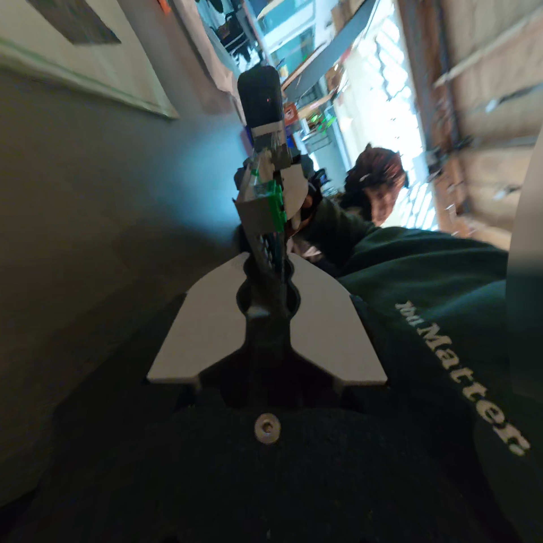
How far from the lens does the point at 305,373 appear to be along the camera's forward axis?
0.070 meters

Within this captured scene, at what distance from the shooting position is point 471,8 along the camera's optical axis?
3.032 meters

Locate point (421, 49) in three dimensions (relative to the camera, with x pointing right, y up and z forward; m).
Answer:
(2.466, 3.649, 3.752)

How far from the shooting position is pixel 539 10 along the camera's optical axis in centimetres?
220.0

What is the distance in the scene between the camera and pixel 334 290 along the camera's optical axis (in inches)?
3.82

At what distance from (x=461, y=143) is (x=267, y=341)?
5.371 metres

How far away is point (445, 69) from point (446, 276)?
214.18 inches

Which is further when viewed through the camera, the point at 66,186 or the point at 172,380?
the point at 66,186

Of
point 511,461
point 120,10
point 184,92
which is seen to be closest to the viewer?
point 511,461

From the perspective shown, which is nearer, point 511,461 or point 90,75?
point 511,461

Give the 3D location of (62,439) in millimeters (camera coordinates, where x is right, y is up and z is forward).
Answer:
(-87, -70, 95)

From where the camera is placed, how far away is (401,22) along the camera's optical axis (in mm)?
3649

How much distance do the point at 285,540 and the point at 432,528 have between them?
0.024 metres

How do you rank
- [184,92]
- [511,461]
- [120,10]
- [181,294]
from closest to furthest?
[181,294], [511,461], [120,10], [184,92]

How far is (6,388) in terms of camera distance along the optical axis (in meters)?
0.086

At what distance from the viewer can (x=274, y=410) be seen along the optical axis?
17.6cm

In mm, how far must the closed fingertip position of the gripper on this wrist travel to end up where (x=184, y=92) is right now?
330

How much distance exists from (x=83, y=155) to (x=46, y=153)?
23 mm

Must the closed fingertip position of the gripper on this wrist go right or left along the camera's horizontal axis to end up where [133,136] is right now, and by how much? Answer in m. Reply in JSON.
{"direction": "left", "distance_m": 0.118}

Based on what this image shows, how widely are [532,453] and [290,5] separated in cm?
704.6

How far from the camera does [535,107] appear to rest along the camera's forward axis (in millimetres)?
2713

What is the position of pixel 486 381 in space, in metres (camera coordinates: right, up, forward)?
(0.151, -0.077, 0.160)

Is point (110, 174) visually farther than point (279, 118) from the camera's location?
No

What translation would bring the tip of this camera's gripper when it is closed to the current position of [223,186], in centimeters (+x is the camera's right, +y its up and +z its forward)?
(-7.1, 11.9, 20.1)

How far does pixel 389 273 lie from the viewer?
298mm

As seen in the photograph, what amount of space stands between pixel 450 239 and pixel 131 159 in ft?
1.282

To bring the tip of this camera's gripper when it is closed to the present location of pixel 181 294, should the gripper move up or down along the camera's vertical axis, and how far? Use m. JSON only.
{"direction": "down", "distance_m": 0.019}
